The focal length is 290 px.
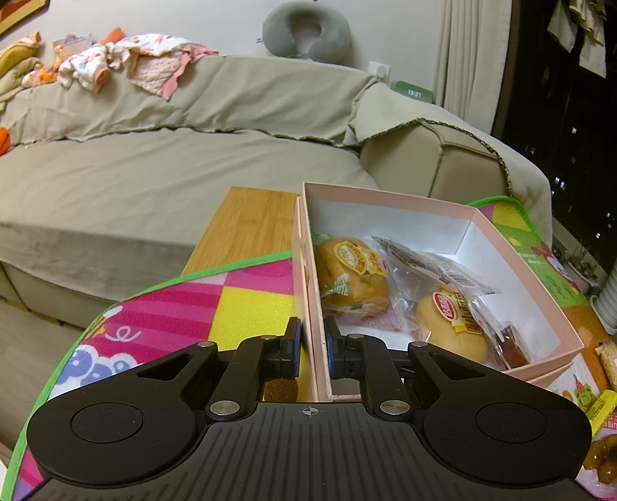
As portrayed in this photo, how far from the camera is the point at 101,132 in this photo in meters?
0.844

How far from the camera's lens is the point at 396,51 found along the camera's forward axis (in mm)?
939

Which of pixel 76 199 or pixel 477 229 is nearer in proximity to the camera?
pixel 477 229

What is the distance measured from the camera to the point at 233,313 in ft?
0.678

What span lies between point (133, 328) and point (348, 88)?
0.950 meters

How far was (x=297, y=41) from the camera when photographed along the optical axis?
87.8 centimetres

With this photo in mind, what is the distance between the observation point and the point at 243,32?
854 millimetres

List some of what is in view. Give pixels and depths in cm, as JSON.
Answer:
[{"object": "pink box", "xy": [497, 239], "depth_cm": 24.0}]

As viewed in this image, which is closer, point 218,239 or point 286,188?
point 218,239

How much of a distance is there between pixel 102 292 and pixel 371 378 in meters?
0.628

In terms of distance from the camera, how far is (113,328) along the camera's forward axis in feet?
0.556

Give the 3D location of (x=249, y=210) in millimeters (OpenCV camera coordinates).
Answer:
(-75, -56, 356)

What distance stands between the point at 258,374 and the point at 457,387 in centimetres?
5.5

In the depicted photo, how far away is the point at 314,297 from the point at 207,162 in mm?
586

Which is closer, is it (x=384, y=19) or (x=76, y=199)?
(x=76, y=199)

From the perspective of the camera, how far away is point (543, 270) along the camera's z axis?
33.4 centimetres

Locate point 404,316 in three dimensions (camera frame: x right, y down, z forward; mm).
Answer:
(71, 46, 203)

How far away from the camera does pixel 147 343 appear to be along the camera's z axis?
6.54 inches
